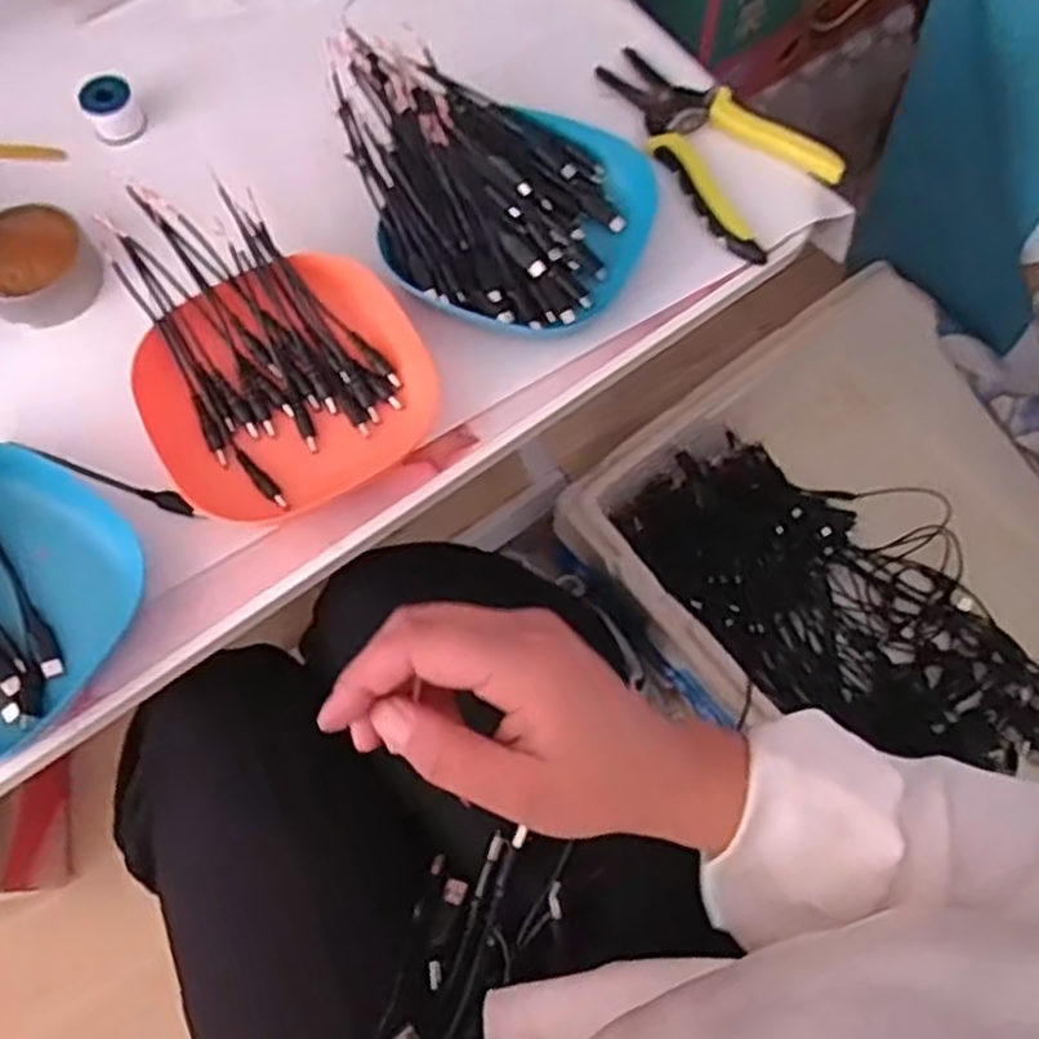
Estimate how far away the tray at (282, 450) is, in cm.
47.7
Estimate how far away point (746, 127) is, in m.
0.534
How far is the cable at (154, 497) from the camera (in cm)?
46.9
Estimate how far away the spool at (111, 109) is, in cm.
54.9
